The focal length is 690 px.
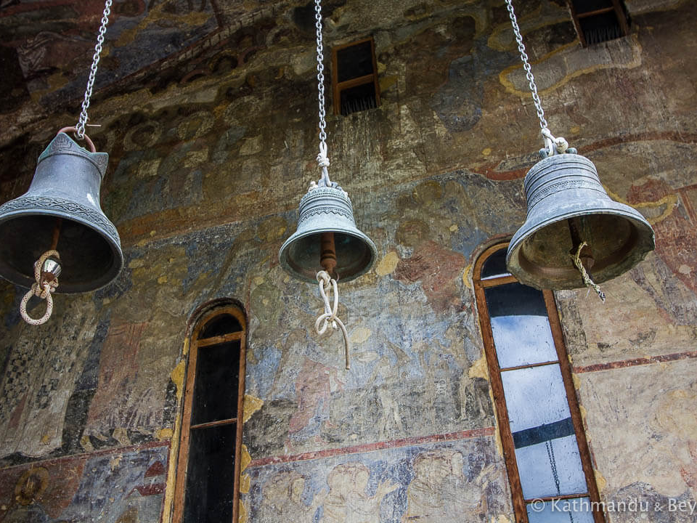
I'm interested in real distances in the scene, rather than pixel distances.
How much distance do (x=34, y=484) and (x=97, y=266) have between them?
1.86 meters

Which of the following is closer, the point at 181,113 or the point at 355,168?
the point at 355,168

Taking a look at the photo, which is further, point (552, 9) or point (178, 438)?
point (552, 9)

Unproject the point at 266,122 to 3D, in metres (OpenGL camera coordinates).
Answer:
(-0.74, 1.26, -6.23)

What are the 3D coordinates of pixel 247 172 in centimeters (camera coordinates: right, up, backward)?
(-87, 76, -589)

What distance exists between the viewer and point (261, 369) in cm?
464

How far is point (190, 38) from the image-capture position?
267 inches

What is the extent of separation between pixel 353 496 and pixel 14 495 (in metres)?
2.38

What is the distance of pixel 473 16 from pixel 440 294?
301 centimetres

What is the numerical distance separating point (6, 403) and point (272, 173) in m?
2.71

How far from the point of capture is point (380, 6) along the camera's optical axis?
6654 millimetres

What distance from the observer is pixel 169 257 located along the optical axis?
18.2ft

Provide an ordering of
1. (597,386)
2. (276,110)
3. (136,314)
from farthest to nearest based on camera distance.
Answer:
1. (276,110)
2. (136,314)
3. (597,386)

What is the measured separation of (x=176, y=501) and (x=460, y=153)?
3222 mm

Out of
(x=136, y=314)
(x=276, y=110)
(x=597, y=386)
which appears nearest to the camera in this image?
(x=597, y=386)

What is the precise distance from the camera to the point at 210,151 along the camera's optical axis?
6.20 m

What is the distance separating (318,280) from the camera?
3.43m

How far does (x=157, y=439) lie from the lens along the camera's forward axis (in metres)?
4.53

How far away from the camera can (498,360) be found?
14.0ft

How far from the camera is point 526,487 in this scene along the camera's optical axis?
380 cm

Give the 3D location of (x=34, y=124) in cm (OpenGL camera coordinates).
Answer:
(-326, 142, -707)

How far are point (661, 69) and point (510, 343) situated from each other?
102 inches

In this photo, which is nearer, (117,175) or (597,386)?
(597,386)
